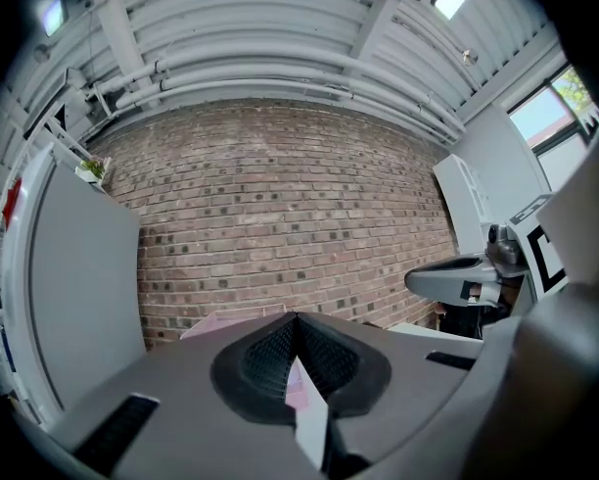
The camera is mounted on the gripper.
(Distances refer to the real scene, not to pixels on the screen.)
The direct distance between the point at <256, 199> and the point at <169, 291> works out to 0.626 metres.
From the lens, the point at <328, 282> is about 0.710 metres away.
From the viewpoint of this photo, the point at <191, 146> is 0.711 metres away.
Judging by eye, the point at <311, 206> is 0.779 metres from the camera.
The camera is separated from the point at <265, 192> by 0.742 metres.
